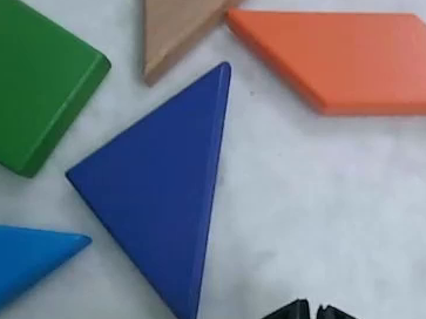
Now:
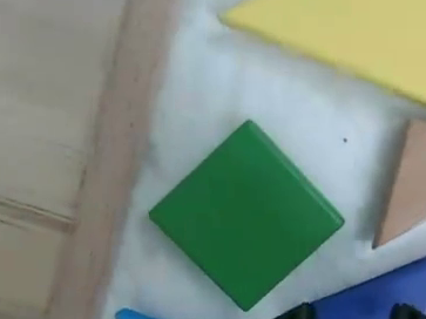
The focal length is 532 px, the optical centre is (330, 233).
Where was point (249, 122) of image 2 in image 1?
out of view
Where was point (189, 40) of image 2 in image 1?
out of view
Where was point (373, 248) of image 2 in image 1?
[149, 85]
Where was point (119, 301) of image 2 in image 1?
out of view
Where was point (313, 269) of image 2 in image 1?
[93, 128]
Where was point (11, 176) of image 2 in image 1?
out of view
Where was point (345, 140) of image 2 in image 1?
out of view
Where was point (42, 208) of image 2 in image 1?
out of view
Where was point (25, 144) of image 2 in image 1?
out of view
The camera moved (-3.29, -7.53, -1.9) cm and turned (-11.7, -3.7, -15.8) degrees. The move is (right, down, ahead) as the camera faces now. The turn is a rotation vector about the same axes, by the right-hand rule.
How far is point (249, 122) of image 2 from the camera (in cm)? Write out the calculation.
Same point in image 1: out of view, so can't triangulate
Depth by eye ≈ 13.0 cm
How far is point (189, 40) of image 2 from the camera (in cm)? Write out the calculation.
Same point in image 1: out of view, so can't triangulate
Depth by eye ≈ 13.7 cm
